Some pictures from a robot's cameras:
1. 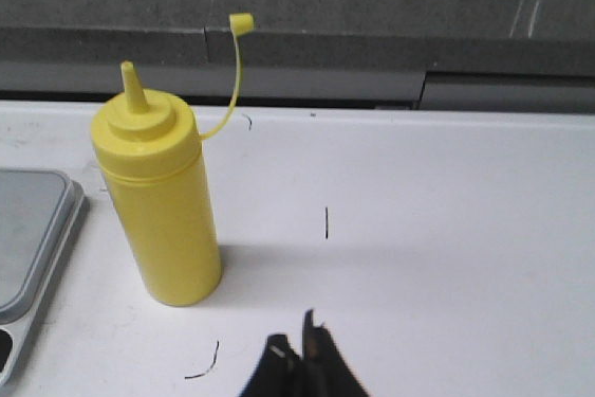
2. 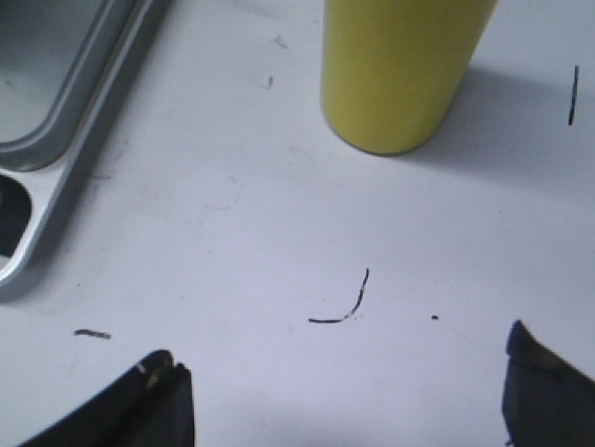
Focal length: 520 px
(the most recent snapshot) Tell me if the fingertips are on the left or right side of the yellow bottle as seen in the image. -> Left
